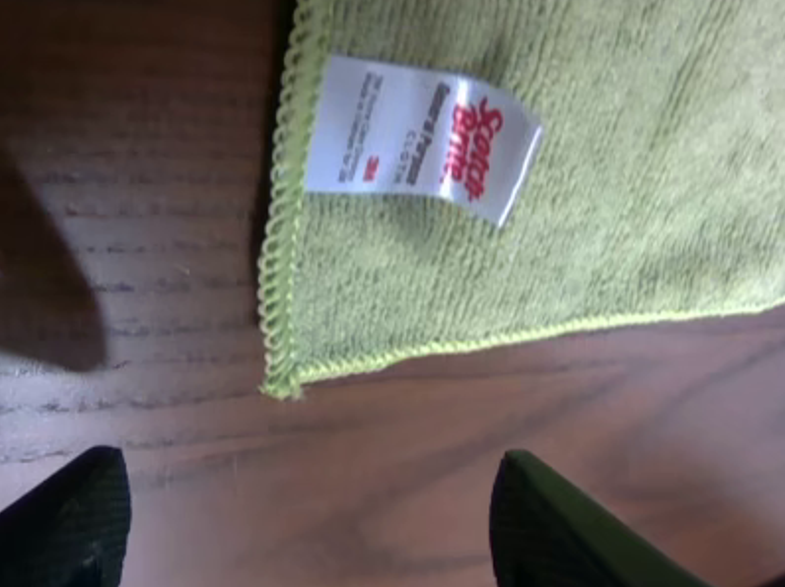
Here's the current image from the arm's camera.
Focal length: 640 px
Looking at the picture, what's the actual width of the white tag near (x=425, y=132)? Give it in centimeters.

2.0

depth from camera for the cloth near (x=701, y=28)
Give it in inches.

4.8

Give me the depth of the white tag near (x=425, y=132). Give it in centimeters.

10.2

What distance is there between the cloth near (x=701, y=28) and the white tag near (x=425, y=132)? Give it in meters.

0.066

